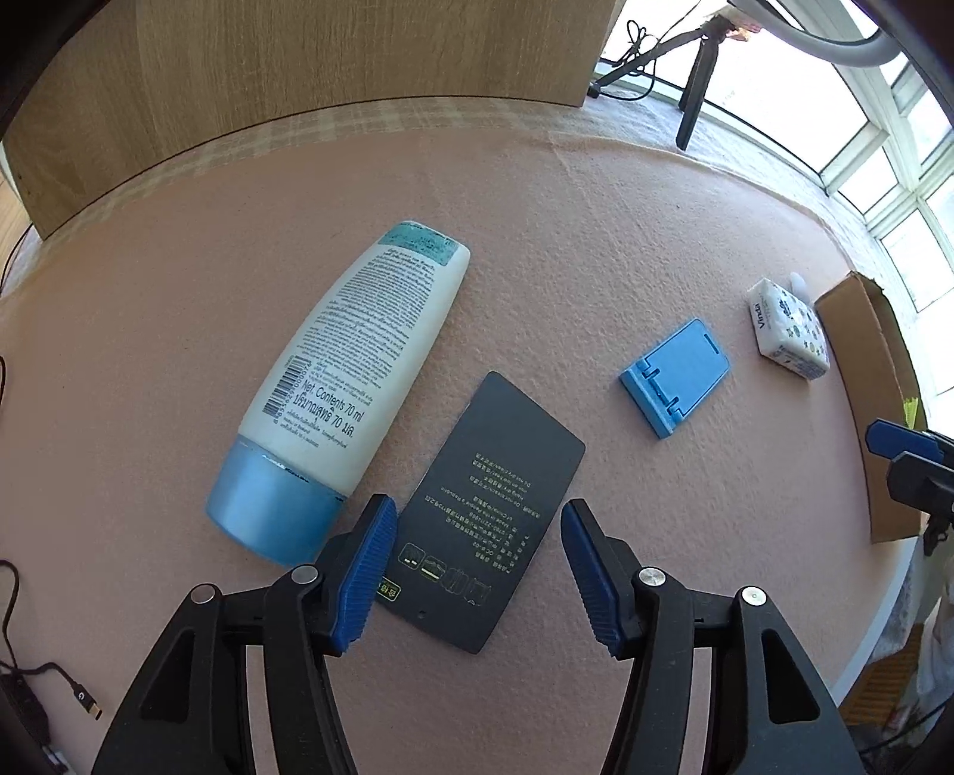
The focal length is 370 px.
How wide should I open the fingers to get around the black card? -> 2.0 in
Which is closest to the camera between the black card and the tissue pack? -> the black card
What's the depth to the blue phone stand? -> 6.3 in
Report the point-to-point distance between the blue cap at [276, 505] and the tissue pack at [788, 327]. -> 11.1 in
